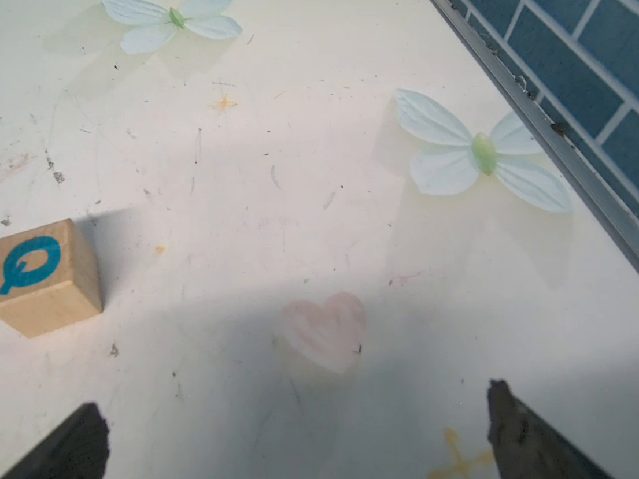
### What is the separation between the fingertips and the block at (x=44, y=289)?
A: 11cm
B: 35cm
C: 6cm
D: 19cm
A

